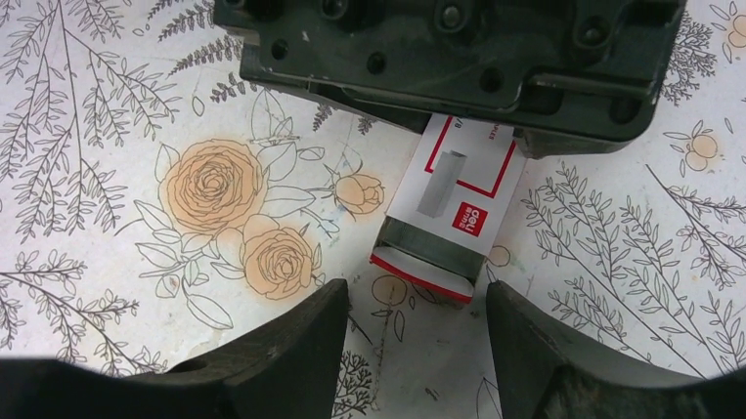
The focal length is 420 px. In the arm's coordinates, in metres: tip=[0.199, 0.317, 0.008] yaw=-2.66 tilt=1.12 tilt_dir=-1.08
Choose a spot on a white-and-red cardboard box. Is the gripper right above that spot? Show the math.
White-and-red cardboard box: pixel (450, 204)
Going straight down, the gripper lands at: (416, 291)
Error right in the image ≈ 0.012 m
Error up in the image ≈ 0.030 m
Image right, in the arm's axes = (cos(yaw), sin(yaw)) = (cos(-2.66), sin(-2.66)) = (-0.886, -0.463)
Image up, in the arm's axes = (-sin(yaw), cos(yaw)) = (0.463, -0.886)
Move = error right × image right + error up × image up = 0.012 × (-0.886, -0.463) + 0.030 × (0.463, -0.886) = (0.003, -0.032) m
New position = tip + move = (0.199, 0.317) + (0.003, -0.032) = (0.202, 0.285) m
Length of the move = √(0.003² + (-0.032)²) = 0.032 m
Lined up (within 0.02 m)? 0.032 ≥ 0.02, so no
